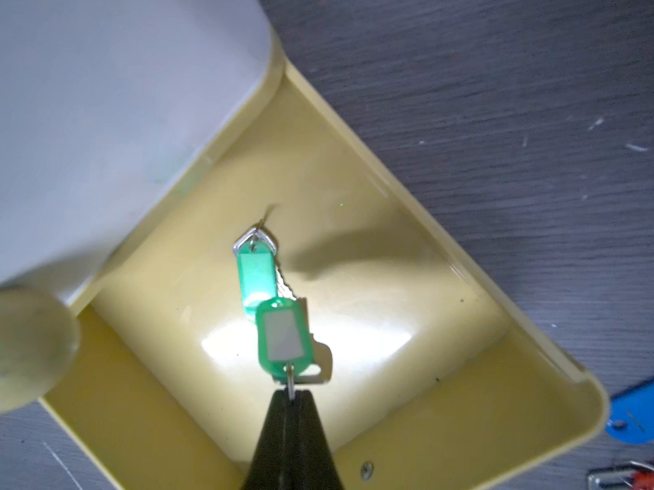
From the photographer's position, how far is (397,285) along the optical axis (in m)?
0.15

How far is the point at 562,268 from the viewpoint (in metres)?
0.14

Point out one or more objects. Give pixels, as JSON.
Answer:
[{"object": "green-tagged keys", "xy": [281, 338]}]

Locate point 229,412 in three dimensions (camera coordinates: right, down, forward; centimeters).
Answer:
(-6.8, 10.8, 18.2)

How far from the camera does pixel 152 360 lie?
7.25 inches

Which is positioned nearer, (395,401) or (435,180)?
(435,180)

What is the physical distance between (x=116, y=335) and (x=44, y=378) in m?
0.14

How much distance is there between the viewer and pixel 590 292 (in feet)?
0.46

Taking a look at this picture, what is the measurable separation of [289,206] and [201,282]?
7.4 cm

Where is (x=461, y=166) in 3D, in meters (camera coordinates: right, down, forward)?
(0.063, -0.035, 0.138)

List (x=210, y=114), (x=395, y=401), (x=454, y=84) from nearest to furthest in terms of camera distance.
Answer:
(x=210, y=114), (x=454, y=84), (x=395, y=401)

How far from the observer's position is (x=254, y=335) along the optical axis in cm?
16.8

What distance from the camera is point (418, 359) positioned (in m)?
0.15

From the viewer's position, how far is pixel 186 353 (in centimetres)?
18.0

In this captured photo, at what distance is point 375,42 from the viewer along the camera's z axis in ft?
0.44

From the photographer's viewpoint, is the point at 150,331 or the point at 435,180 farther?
the point at 150,331

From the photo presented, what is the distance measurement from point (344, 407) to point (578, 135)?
0.558ft

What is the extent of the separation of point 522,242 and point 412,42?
0.10 metres
